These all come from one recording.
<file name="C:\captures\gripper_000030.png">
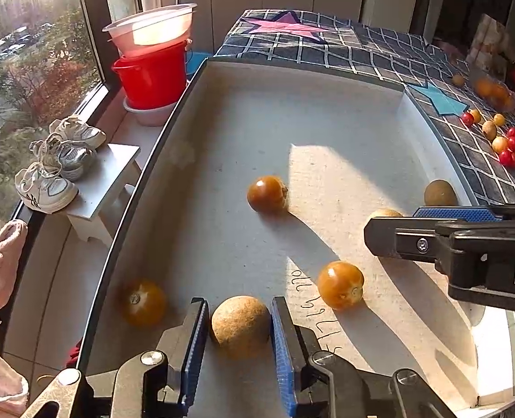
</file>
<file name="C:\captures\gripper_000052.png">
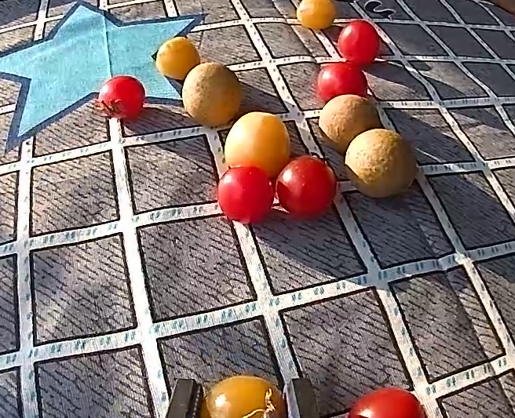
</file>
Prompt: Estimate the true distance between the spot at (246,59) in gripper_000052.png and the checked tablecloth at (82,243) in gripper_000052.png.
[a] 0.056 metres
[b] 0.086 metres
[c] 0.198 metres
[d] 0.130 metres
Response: [d]

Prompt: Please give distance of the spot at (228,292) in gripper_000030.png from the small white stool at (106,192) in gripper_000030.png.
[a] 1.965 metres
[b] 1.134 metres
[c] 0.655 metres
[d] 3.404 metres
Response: [c]

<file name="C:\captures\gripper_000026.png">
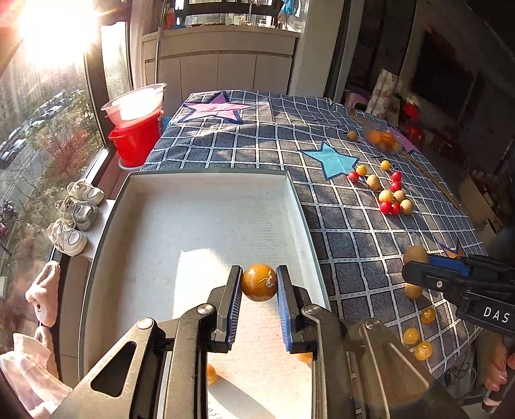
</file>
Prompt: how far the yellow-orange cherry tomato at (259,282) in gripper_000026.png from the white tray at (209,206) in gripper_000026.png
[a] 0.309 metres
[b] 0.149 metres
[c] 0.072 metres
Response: [b]

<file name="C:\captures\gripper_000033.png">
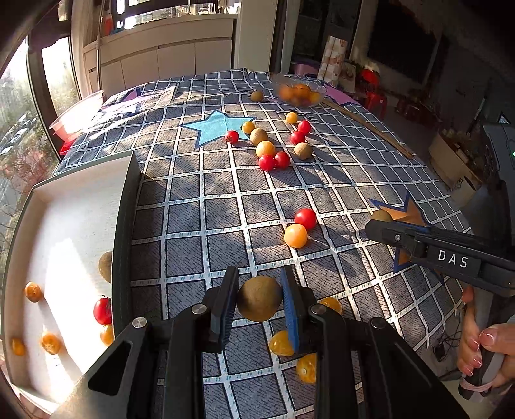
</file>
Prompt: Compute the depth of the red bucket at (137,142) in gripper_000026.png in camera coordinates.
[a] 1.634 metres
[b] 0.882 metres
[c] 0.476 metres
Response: [b]

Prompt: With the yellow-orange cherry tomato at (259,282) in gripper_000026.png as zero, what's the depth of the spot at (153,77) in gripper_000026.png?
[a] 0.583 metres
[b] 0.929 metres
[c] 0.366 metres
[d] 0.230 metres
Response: [b]

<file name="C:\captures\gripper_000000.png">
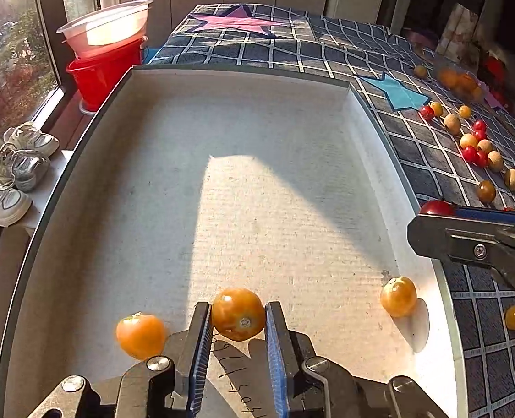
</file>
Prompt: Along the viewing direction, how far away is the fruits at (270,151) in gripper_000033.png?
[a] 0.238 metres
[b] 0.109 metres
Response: [a]

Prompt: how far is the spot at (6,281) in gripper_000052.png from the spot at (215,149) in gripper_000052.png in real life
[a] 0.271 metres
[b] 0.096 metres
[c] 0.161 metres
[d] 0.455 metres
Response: [b]

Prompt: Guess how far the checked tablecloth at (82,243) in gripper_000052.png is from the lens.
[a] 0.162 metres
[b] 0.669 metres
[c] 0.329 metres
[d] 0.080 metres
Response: [a]

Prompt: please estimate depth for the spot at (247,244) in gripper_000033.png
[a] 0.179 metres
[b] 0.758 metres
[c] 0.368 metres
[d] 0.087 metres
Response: [a]

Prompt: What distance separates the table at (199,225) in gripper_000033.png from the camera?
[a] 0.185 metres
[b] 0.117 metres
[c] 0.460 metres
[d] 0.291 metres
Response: [a]

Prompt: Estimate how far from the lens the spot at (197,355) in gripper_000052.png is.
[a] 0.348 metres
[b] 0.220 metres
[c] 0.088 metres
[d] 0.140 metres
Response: [d]

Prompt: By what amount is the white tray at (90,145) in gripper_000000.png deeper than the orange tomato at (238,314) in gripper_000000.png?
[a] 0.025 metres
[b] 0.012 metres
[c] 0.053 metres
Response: [c]

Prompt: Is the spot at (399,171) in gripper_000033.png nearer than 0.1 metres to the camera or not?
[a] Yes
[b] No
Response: [b]

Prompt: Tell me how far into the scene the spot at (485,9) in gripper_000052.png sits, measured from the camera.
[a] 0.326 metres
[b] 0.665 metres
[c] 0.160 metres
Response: [a]

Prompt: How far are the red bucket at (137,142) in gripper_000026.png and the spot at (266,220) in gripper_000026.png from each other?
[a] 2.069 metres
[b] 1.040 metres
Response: [b]

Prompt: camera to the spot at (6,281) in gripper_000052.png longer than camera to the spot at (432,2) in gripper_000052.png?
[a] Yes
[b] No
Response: [b]

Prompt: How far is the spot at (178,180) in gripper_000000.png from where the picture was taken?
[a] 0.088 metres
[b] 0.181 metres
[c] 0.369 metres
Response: [b]

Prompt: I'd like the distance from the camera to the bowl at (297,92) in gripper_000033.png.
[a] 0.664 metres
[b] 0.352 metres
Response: [b]

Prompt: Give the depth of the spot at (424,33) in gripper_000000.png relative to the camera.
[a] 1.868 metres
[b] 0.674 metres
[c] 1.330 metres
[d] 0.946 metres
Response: [c]

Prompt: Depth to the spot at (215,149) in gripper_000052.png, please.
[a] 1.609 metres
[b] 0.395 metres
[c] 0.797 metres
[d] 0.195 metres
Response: [d]

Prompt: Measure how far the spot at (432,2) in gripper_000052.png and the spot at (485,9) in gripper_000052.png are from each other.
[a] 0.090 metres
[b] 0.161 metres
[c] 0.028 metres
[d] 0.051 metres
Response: [d]

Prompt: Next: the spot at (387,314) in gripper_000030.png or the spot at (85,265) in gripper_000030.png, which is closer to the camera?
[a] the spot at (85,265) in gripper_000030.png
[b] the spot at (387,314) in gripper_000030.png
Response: [b]

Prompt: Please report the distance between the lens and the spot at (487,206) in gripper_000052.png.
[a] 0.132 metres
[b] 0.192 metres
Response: [b]

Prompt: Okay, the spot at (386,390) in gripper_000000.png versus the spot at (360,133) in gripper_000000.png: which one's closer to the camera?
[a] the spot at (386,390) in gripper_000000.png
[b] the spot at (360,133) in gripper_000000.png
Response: [a]

